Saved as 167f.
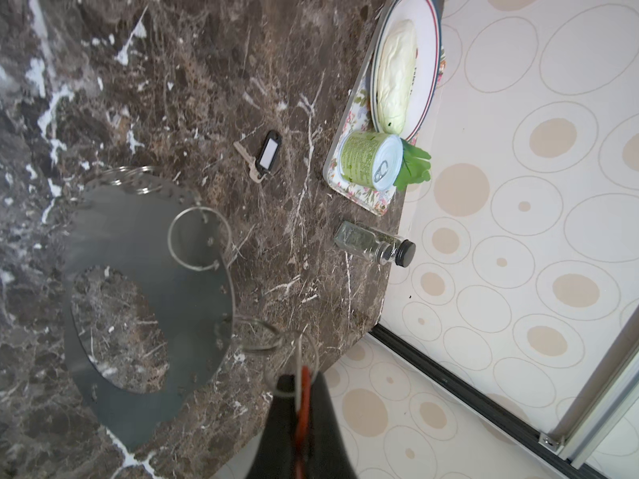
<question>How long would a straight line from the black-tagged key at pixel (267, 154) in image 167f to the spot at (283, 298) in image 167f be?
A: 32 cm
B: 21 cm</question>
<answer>B</answer>
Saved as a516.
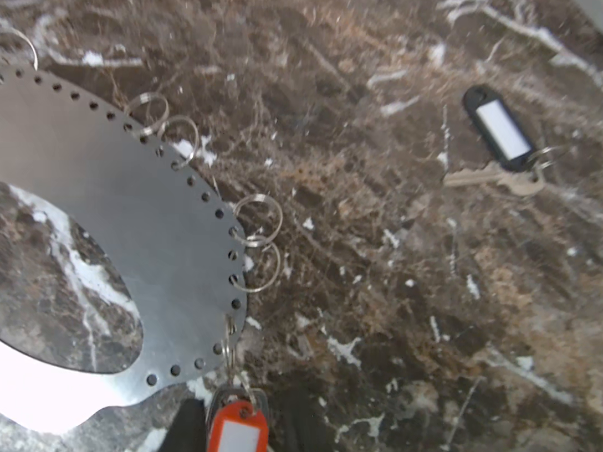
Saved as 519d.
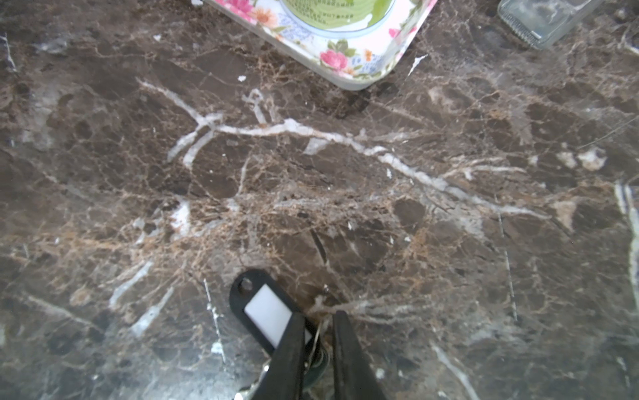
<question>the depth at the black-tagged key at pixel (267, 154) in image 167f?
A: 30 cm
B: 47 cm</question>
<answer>A</answer>
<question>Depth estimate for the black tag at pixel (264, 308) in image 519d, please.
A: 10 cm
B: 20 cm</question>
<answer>A</answer>
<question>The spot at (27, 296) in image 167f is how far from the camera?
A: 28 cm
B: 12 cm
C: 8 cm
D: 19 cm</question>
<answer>D</answer>
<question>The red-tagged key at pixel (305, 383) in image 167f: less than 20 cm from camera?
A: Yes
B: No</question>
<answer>A</answer>
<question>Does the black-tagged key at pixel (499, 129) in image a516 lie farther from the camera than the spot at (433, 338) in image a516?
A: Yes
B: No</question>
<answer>A</answer>
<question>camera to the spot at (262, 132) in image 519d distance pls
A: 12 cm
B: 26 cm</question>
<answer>A</answer>
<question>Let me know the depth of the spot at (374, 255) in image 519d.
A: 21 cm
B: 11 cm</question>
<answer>B</answer>
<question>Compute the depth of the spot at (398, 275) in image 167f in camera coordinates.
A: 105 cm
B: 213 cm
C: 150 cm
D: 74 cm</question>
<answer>D</answer>
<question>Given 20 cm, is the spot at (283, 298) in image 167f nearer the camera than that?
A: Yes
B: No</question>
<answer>B</answer>
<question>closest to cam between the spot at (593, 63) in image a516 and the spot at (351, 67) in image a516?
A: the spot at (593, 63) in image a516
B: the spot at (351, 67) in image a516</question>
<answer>B</answer>
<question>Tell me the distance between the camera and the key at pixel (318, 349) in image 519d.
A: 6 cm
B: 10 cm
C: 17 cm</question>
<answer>B</answer>
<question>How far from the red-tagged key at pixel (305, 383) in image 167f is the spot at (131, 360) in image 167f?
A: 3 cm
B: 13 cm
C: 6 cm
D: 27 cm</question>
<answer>D</answer>
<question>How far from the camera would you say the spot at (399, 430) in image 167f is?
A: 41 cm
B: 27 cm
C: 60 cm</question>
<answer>C</answer>
